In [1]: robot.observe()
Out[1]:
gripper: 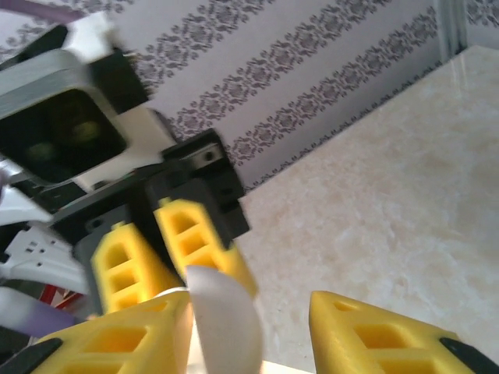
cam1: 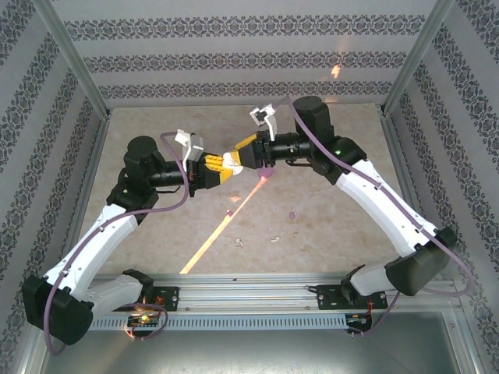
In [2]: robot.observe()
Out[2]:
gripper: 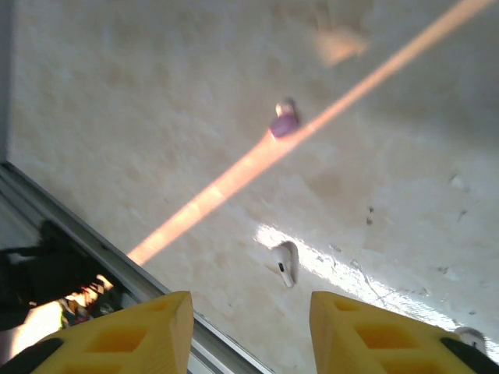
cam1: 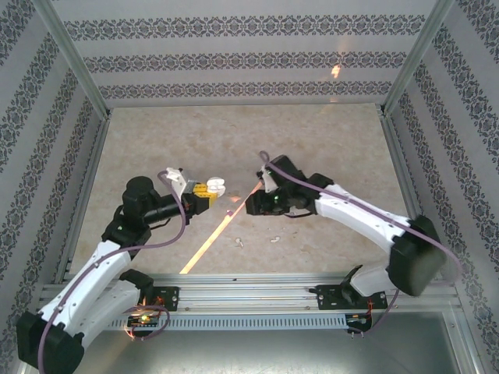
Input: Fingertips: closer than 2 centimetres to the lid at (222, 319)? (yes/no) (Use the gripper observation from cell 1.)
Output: yes
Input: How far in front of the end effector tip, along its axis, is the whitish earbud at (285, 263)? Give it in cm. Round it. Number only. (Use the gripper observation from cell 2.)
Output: 12
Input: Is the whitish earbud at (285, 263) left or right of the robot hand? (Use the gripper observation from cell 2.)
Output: right
